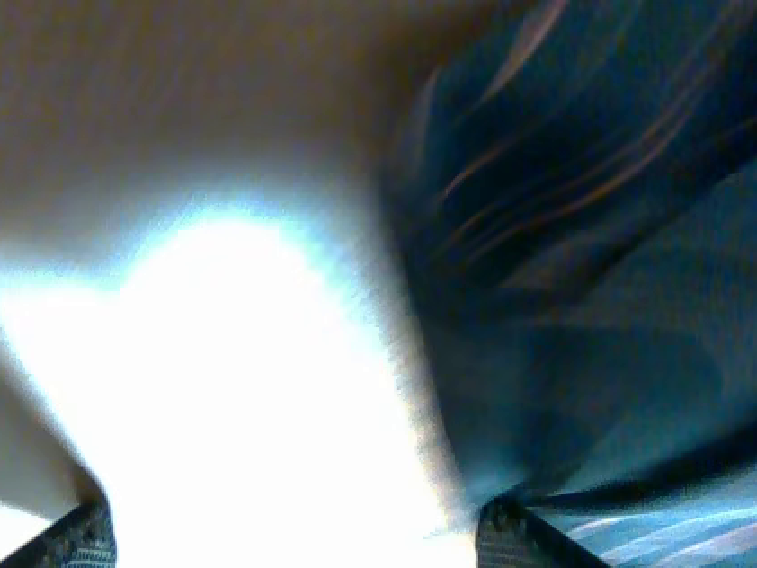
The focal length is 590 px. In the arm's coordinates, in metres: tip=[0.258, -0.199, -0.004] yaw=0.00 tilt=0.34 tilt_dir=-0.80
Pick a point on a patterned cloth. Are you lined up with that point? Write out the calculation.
Patterned cloth: at (626, 195)
Going straight down, the gripper lands at: (282, 496)
Gap right in the picture ≈ 0.043 m
Gap up in the picture ≈ 0.054 m
Picture right, in the arm's axes = (cos(yaw), sin(yaw)) = (cos(0.00), sin(0.00)) = (1.000, 0.000)
Picture up, in the arm's axes = (-sin(yaw), cos(yaw)) = (0.000, 1.000)
Move = gap right × picture right + gap up × picture up = 0.043 × (1.000, 0.000) + 0.054 × (0.000, 1.000) = (0.043, 0.054) m
Goal = tip + move = (0.258, -0.199) + (0.043, 0.054) = (0.301, -0.145) m
Distance to move = √(0.043² + 0.054²) = 0.069 m
Lined up (within 0.02 m)? 0.069 ≥ 0.02, so no
